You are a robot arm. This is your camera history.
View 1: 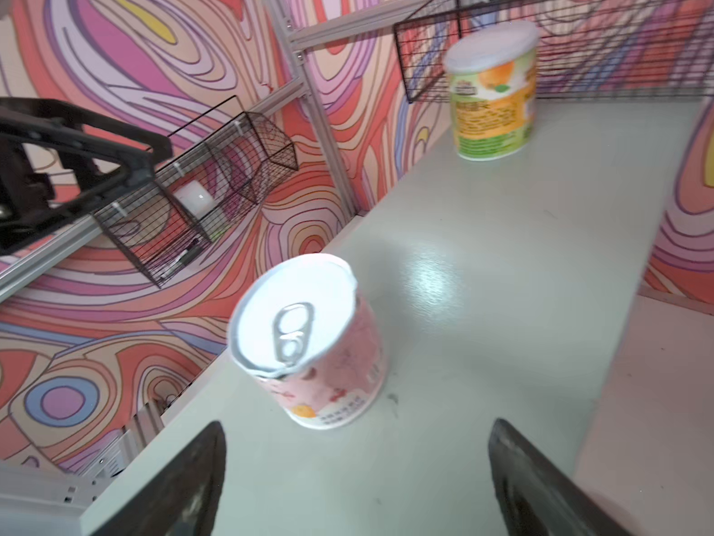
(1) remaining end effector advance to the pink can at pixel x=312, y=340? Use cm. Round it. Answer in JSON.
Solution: {"value_cm": 5}
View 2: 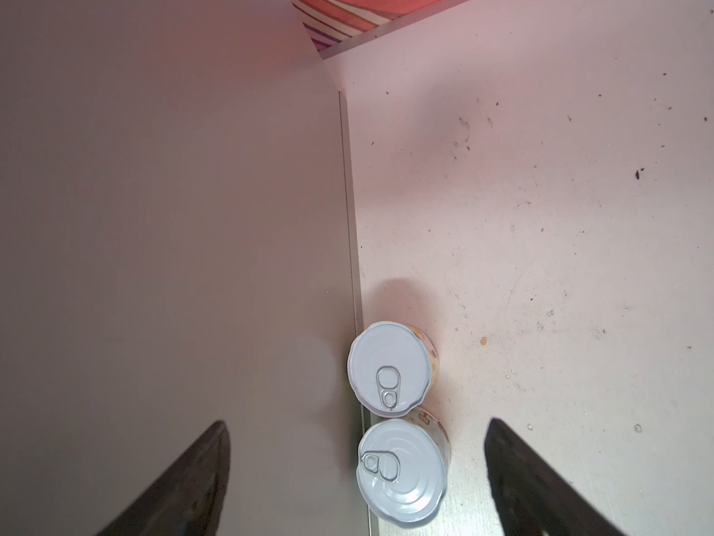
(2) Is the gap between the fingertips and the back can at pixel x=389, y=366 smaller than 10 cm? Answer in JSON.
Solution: {"value": false}
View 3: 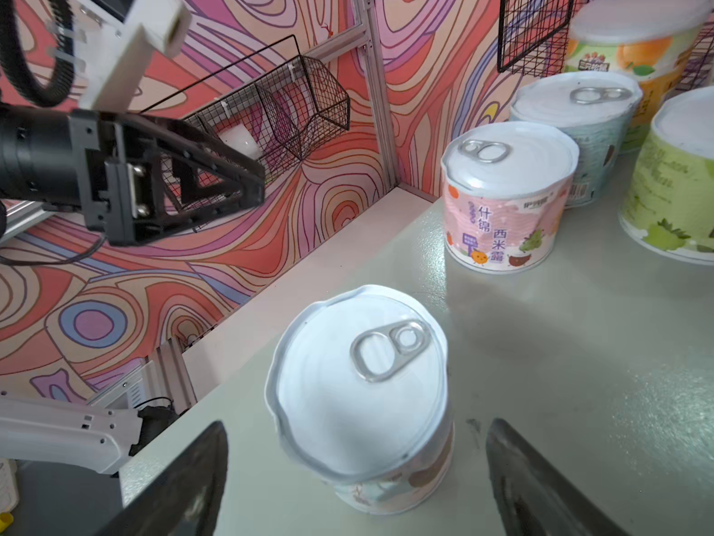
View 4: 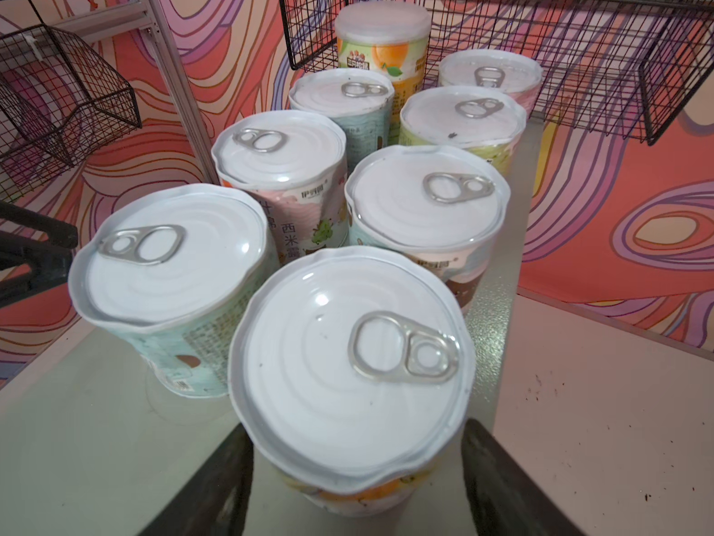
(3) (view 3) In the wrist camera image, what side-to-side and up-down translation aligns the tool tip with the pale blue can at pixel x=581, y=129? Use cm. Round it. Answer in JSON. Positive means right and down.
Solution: {"right_cm": 15, "down_cm": -7}
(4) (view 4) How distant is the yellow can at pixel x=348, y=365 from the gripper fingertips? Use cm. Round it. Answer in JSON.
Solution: {"value_cm": 2}
